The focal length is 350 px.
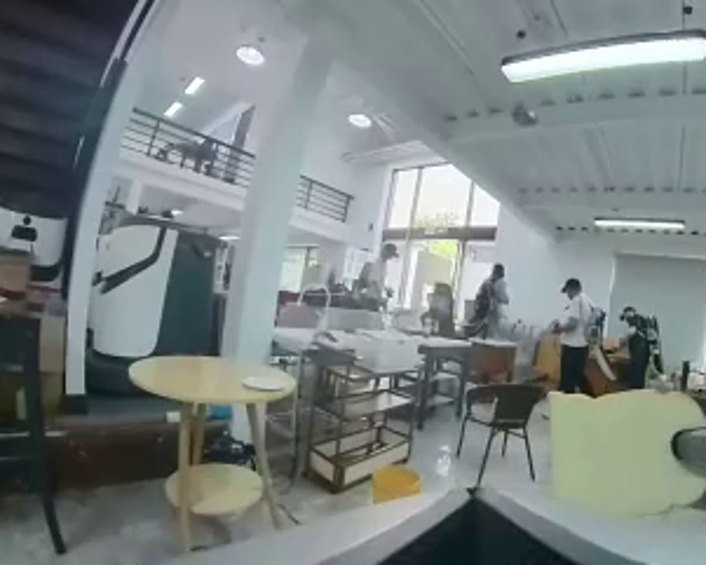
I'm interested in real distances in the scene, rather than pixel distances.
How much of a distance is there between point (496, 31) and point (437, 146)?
1394 mm

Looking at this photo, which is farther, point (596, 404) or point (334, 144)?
point (334, 144)

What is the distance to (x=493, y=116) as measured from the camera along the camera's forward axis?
284.3cm

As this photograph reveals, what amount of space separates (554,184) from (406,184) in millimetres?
2997

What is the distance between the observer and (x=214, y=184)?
24.300ft

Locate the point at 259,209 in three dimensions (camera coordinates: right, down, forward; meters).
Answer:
(-0.530, -0.404, 2.077)

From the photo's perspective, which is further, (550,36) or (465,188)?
(465,188)

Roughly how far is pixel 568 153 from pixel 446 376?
105.34 inches

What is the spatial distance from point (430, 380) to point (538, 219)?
3.005 meters

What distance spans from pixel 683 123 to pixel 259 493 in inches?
133.62

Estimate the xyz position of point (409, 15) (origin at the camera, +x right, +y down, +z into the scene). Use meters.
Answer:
(0.249, -1.727, 2.039)

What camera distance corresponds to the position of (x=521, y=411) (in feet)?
6.417

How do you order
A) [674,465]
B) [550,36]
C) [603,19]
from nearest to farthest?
[674,465], [603,19], [550,36]

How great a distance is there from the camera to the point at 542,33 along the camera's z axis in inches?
71.05

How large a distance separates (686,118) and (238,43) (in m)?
6.769

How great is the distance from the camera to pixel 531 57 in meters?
1.682

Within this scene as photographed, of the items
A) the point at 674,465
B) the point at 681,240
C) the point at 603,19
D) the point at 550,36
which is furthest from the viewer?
the point at 681,240

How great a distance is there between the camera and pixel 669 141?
2248 millimetres

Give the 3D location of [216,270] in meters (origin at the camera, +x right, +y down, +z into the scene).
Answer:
(-0.890, -0.081, 2.421)

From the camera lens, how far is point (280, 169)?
213.4 cm

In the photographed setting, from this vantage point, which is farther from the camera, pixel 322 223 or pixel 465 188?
pixel 322 223

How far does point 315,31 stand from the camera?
2.160 meters

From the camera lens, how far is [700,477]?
151mm
